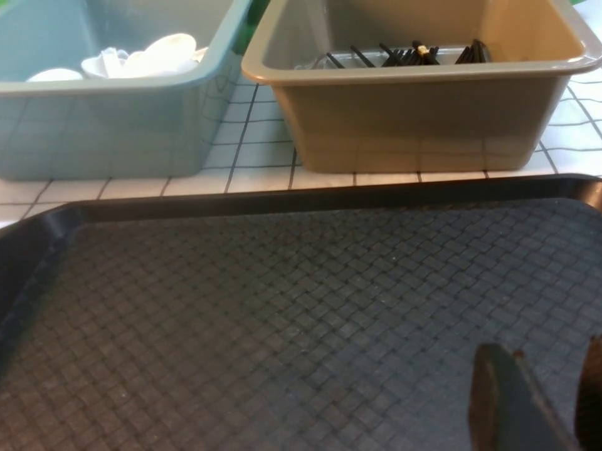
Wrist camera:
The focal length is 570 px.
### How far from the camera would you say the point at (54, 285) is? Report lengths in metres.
About 0.366 m.

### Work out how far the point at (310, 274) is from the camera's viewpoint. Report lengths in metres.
The camera is 0.346 m from the point at (310, 274).

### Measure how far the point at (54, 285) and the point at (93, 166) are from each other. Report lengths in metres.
Best guess: 0.116 m.

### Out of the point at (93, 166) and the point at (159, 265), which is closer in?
The closer one is the point at (159, 265).

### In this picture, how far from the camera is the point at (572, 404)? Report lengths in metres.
Roughly 0.252 m from the viewpoint.

